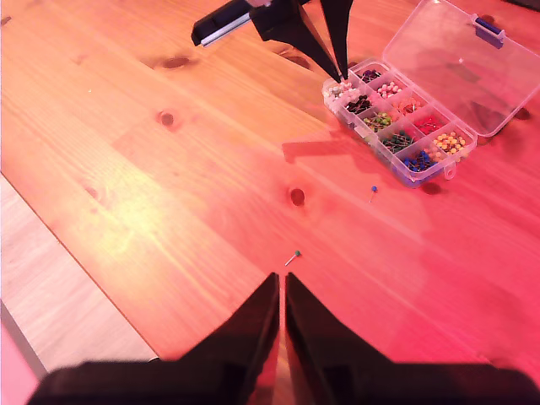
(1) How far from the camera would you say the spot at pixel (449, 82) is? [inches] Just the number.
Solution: 13.5
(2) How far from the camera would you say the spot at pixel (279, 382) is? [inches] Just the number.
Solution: 9.2
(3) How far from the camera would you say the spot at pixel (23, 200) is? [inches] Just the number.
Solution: 13.2
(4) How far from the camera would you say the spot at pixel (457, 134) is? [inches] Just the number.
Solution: 11.9
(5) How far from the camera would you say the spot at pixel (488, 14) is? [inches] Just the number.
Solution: 15.3
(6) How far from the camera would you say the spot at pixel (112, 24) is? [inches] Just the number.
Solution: 18.4
